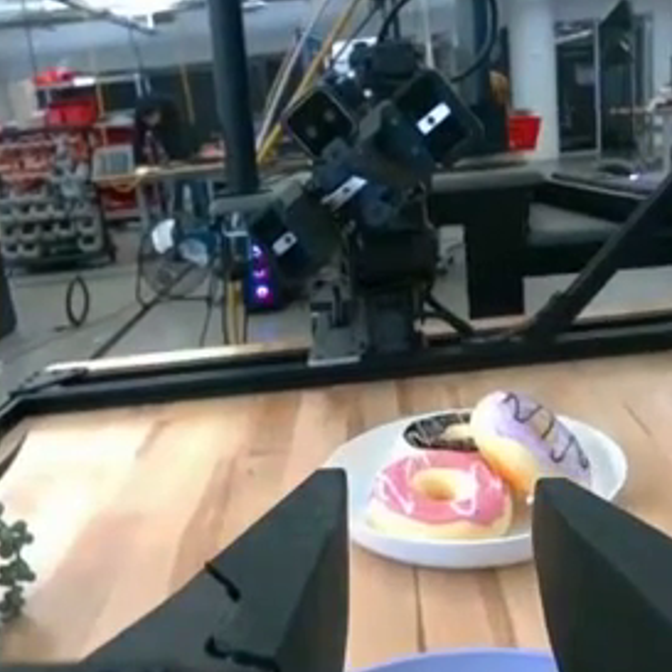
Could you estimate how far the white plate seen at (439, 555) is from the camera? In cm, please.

38.0 centimetres.

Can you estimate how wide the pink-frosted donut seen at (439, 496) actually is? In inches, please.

2.8 inches.

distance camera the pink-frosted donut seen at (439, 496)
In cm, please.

41.9 centimetres.

